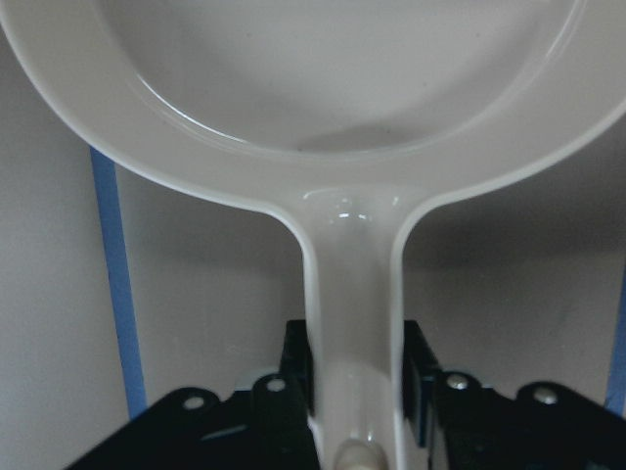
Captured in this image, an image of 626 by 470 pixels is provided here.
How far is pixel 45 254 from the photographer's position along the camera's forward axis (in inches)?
8.40

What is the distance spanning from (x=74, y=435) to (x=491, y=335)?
0.217 m

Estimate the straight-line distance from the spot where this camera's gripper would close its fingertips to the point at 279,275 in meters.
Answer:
0.066

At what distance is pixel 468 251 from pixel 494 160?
2.71 inches

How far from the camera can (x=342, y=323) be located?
15.0cm

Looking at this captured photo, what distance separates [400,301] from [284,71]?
0.342 feet

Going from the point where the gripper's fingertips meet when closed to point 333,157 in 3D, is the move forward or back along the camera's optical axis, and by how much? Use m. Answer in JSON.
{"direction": "forward", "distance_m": 0.033}

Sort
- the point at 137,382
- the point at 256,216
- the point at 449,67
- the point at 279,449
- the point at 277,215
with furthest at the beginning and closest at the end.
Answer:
the point at 137,382, the point at 256,216, the point at 449,67, the point at 277,215, the point at 279,449

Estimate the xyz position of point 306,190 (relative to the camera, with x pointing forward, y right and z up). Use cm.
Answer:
(15.6, -0.5, 1.5)

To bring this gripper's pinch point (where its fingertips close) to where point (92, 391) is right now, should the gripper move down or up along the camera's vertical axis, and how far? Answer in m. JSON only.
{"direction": "down", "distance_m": 0.041}

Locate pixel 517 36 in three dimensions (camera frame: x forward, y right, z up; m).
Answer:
(0.181, 0.078, 0.078)

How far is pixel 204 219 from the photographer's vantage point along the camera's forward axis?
0.209 meters

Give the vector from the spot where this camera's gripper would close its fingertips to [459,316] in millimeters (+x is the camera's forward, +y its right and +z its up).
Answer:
(60, 55, -1)

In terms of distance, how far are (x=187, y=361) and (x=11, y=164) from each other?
0.397 feet

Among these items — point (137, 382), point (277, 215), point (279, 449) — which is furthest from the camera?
point (137, 382)

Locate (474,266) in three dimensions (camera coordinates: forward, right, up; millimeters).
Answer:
(213, 72, -15)

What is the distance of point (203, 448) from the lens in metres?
0.099

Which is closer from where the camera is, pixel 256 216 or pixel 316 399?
pixel 316 399

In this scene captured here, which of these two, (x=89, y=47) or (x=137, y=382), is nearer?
(x=89, y=47)

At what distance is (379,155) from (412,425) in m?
0.105

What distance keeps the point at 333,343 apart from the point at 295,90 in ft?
0.336

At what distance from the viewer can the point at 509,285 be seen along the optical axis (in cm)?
21.5

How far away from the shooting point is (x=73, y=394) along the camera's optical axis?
0.230 meters

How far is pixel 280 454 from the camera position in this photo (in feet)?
0.260

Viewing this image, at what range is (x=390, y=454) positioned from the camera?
0.473ft

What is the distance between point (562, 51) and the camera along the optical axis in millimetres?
174

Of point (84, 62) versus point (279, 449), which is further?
point (84, 62)
